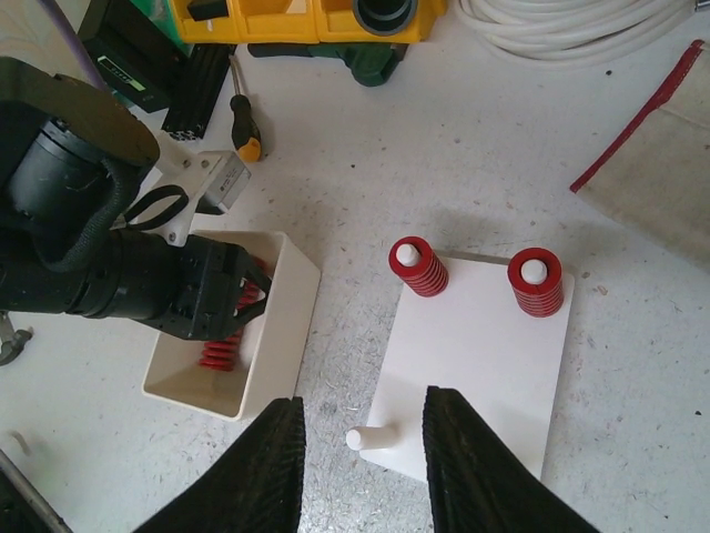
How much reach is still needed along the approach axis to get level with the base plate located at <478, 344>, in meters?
0.18 m
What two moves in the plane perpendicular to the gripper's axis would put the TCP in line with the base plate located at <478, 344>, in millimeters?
85 mm to the right, 115 mm down
